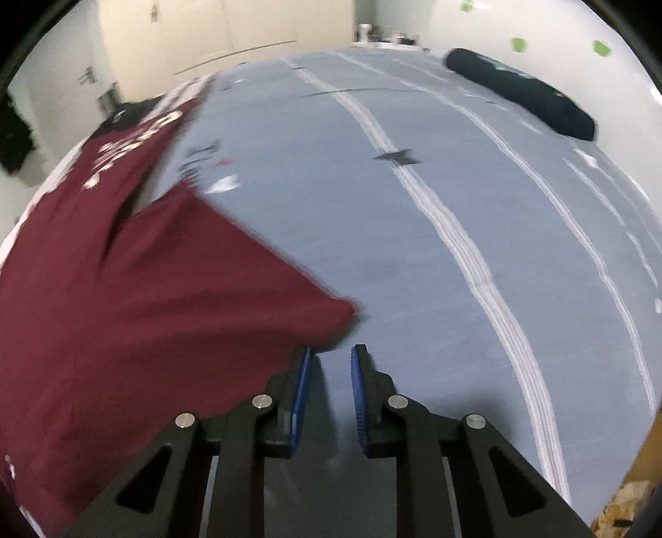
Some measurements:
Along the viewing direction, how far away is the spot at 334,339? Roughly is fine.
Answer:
11 centimeters
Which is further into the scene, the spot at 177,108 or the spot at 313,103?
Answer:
the spot at 177,108
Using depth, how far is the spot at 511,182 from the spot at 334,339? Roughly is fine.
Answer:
22 centimeters
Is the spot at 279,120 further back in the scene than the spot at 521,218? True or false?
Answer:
true
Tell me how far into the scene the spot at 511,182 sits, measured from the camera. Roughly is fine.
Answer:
18 centimeters
